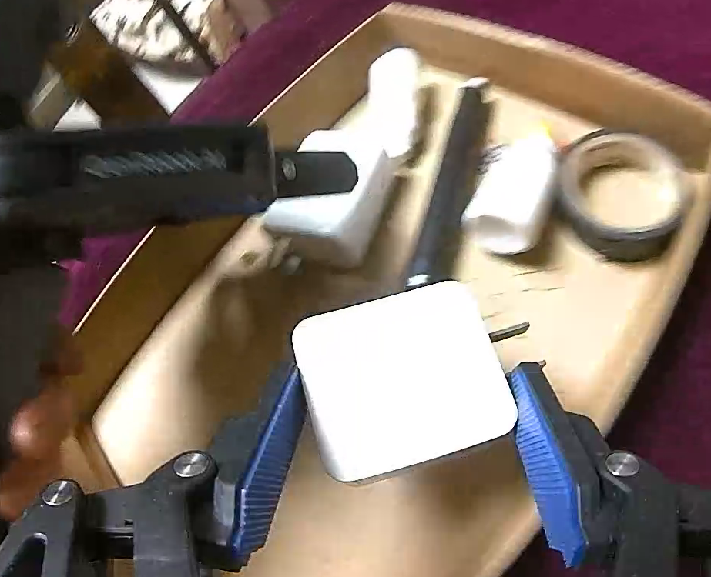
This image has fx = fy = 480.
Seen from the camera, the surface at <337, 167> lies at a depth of 7 in.
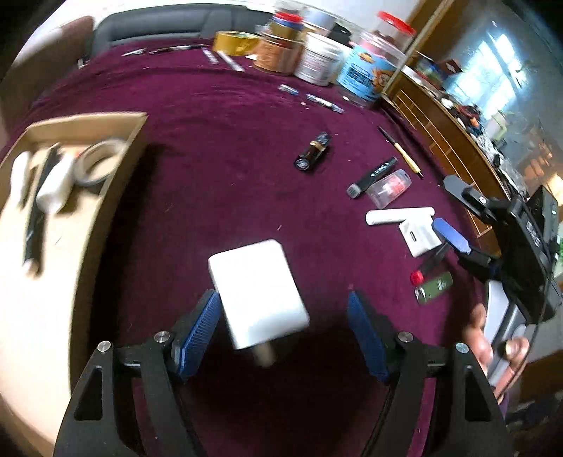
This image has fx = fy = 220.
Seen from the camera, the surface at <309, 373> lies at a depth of 5 in.
